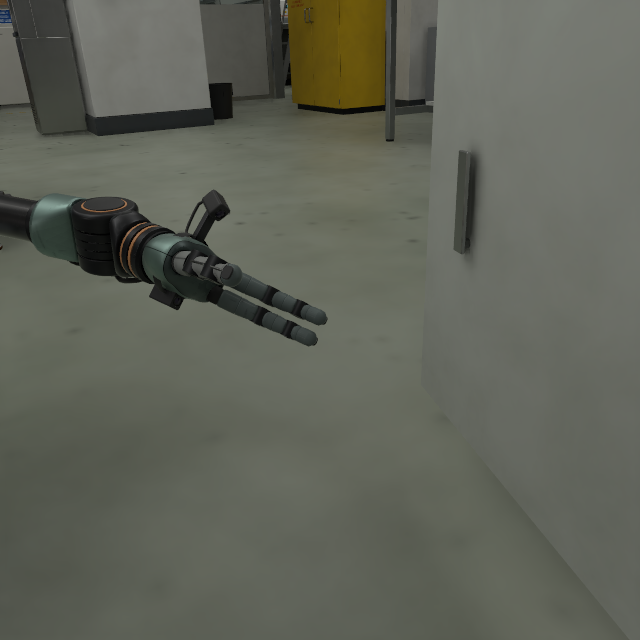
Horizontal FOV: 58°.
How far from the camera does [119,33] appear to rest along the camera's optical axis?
3.891m

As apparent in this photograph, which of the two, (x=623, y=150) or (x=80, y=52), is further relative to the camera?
(x=80, y=52)

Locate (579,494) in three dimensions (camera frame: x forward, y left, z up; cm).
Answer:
(43.3, -19.5, -13.1)

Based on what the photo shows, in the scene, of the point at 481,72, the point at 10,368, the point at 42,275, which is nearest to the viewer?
the point at 481,72

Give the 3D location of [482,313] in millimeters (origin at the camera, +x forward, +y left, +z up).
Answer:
(537, -152, 6)

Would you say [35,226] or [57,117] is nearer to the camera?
[35,226]

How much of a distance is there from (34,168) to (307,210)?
175.7 cm

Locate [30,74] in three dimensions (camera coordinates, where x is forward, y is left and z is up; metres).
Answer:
(3.945, 1.983, 1.682)

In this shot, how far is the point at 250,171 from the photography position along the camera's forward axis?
2.658m

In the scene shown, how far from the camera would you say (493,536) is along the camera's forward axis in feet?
2.118

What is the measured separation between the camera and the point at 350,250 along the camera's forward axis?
61.90 inches

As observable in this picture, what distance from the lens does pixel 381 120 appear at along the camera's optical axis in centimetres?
429.6

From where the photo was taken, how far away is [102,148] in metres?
3.498

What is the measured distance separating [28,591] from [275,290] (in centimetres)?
40.7

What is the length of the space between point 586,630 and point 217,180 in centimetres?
226.3

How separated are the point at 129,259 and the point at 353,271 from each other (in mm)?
897

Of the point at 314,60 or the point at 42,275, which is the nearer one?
the point at 42,275

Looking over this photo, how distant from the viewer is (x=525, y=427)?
1.618 ft

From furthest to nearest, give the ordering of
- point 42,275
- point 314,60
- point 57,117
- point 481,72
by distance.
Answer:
point 314,60 > point 57,117 > point 42,275 > point 481,72

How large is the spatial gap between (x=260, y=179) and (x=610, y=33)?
2.229m

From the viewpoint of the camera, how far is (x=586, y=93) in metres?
0.367

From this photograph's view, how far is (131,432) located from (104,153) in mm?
2875

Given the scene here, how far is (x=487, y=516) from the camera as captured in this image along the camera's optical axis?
2.208ft
